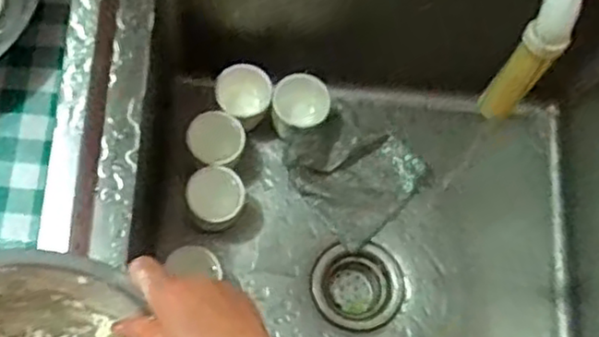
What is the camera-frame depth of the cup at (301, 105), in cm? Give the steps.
Opposite edges: (289, 74), (288, 136)
Actual size parallel to the image plane ≈ 7.4 cm
Size in pixels = sqrt((289 - 288)^2 + (136 - 74)^2) = 62 px
Focal length ≈ 700 px
Distance = focal length * actual size / size in pixels = 700 * 7.4 / 62 = 83.5 cm
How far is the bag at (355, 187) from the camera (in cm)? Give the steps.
Opposite edges: (295, 133), (384, 227)
Actual size parallel to the image plane ≈ 15.9 cm
Size in pixels = sqrt((384 - 295)^2 + (227 - 133)^2) = 129 px
Distance = focal length * actual size / size in pixels = 700 * 15.9 / 129 = 86.3 cm
